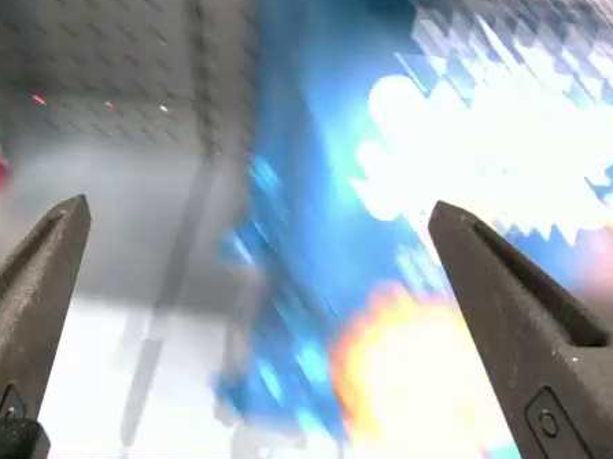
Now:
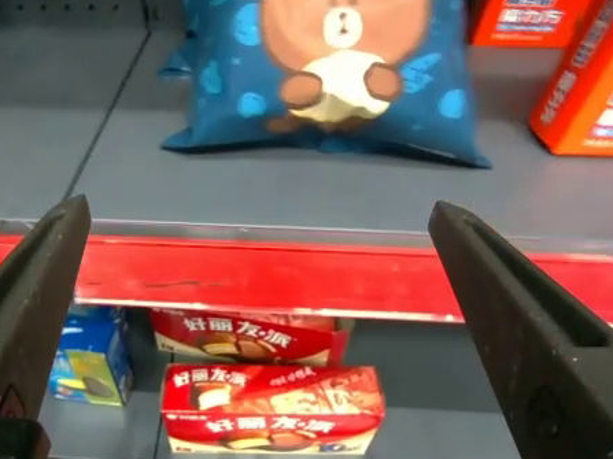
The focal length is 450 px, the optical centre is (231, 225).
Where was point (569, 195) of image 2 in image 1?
out of view
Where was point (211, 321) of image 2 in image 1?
hidden
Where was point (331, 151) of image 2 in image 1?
hidden
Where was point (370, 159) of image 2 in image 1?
hidden
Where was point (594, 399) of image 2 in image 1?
on the gripper
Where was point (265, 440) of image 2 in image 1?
out of view
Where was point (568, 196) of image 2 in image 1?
out of view
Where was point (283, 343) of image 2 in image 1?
hidden
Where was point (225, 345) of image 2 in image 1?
hidden
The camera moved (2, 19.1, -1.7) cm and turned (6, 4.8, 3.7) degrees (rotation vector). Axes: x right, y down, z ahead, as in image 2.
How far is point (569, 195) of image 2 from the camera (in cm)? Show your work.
In image 1: out of view, so can't triangulate
Depth ≈ 25.7 cm
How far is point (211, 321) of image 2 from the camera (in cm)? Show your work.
In image 1: hidden, so can't triangulate
Depth ≈ 58.6 cm
